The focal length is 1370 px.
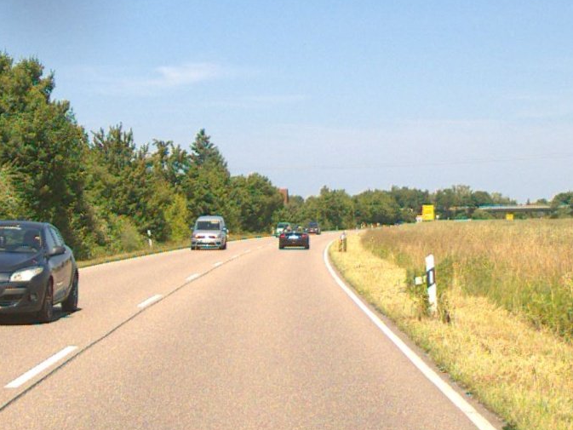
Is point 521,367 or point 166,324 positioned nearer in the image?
point 521,367

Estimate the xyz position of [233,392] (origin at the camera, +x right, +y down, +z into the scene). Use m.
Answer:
(-0.47, 1.50, 12.20)

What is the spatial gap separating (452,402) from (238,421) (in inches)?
84.8

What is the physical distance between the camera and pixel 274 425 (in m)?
10.4

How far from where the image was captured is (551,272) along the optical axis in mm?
22884

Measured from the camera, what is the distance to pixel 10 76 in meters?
57.2

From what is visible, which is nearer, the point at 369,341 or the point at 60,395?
the point at 60,395

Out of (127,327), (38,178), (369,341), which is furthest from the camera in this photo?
(38,178)

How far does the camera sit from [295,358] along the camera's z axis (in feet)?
50.1

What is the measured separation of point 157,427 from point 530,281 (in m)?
13.8

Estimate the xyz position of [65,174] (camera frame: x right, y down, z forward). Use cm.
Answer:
(-977, -168, 6057)

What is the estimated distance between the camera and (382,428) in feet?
33.3

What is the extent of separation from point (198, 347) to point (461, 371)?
4.08m

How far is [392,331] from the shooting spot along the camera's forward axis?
18824 millimetres

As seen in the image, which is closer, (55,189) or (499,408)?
(499,408)

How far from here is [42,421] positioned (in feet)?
33.9

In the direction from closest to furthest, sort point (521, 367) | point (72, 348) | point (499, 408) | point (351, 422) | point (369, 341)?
1. point (351, 422)
2. point (499, 408)
3. point (521, 367)
4. point (72, 348)
5. point (369, 341)

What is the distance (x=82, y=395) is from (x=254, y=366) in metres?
2.87

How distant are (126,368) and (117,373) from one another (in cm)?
49

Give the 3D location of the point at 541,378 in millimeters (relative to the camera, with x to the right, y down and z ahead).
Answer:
(2321, 1420, 12527)

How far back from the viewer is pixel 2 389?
1226 centimetres

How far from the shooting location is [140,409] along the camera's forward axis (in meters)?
11.1

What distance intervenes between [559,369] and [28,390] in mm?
5475
